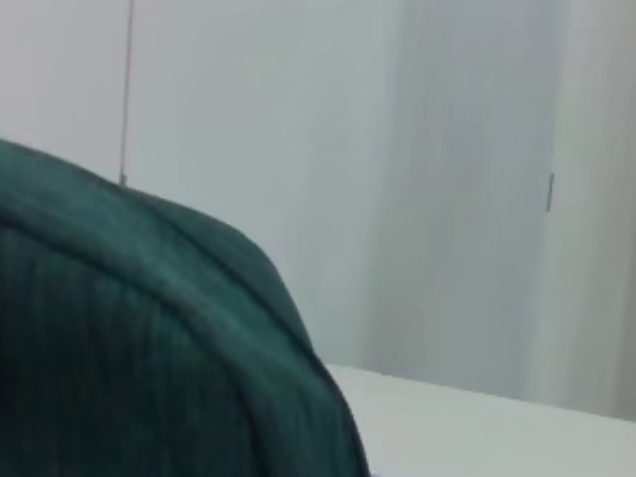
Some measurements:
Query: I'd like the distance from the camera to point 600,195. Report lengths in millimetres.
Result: 1459 millimetres.
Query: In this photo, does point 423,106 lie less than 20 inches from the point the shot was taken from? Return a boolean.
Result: False
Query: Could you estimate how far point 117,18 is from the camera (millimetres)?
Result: 731 millimetres.
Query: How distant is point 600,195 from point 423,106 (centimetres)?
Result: 46.0 centimetres.
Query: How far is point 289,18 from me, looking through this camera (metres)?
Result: 0.878 metres.
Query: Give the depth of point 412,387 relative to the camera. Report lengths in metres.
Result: 0.952 metres.
